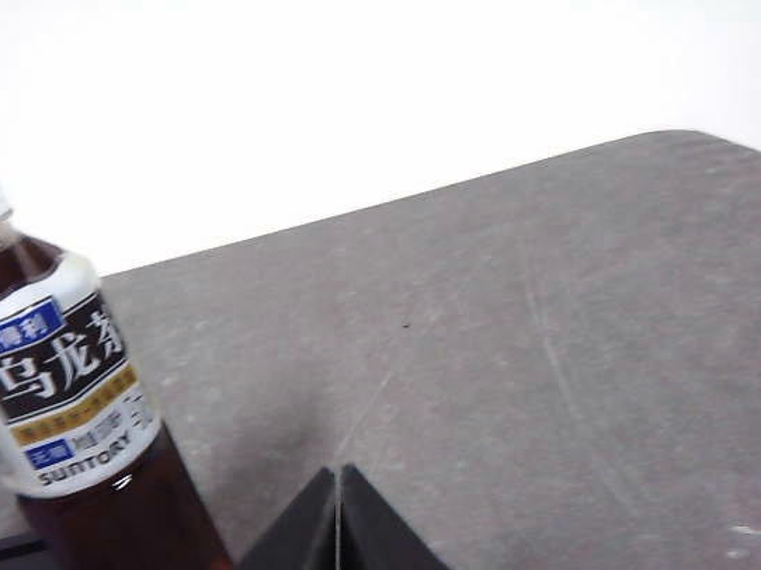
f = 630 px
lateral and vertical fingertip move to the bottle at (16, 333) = 0.101 m to the left, 0.000 m up
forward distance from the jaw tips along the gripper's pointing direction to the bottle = 0.083 m
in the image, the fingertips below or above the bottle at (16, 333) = below
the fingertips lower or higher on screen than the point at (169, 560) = higher
